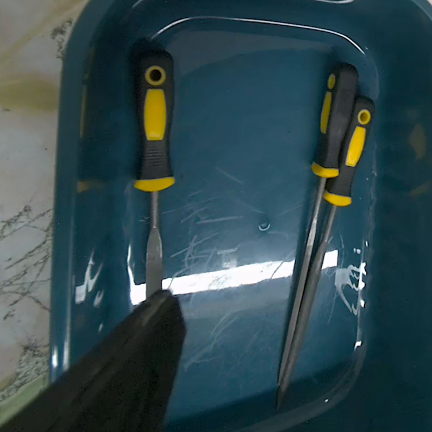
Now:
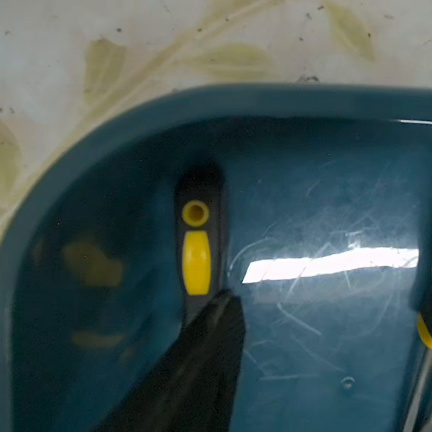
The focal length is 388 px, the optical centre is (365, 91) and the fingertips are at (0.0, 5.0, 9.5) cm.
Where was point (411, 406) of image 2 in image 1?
[311, 227]
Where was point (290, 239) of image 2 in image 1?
[219, 111]
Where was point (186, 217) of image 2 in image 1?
[147, 78]
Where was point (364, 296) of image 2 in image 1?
[273, 154]
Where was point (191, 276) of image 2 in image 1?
[151, 126]
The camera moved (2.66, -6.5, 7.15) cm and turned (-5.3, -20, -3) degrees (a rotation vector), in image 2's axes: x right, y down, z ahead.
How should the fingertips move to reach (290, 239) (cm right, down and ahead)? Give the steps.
Same point in image 1: (219, 111)
Lens distortion: small
Corrected for the turn = (219, 111) rotated by (5.3, 20, 3) degrees = (361, 71)
Disparity in y = 71 − 239 = -168 px
Pixels from centre = 71 − 91 = -20 px
Depth = (focal length × move down − pixels from centre × move ahead) / disparity = (388 × (-6.5) − (-20) × 7.15) / (-168) = (-2522 − (-143)) / (-168) = -2379 / (-168) = 14.2 cm
Right of the camera ≈ -2.7 cm
Down from the camera ≈ 5.1 cm
Offset = (right, down, depth) − fingertips = (-2.7, 5.1, 14.2) − (0.0, 5.0, 9.5) = (-2.7, 0.1, 4.7) cm
Is that point where the fingertips would close? no
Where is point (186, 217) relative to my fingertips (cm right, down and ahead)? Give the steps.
Same point in image 1: (147, 78)
Lens distortion: small
Corrected for the turn = (147, 78) rotated by (5.3, 20, 3) degrees = (302, 38)
Disparity in y = 38 − 217 = -179 px
Pixels from centre = 38 − 91 = -53 px
Depth = (focal length × move down − pixels from centre × move ahead) / disparity = (388 × (-6.5) − (-53) × 7.15) / (-179) = (-2522 − (-378.95)) / (-179) = -2143.05 / (-179) = 12.0 cm
Right of the camera ≈ -5.6 cm
Down from the camera ≈ 3.6 cm
Offset = (right, down, depth) − fingertips = (-5.6, 3.6, 12.0) − (0.0, 5.0, 9.5) = (-5.6, -1.4, 2.5) cm
Is that point where the fingertips would close? no
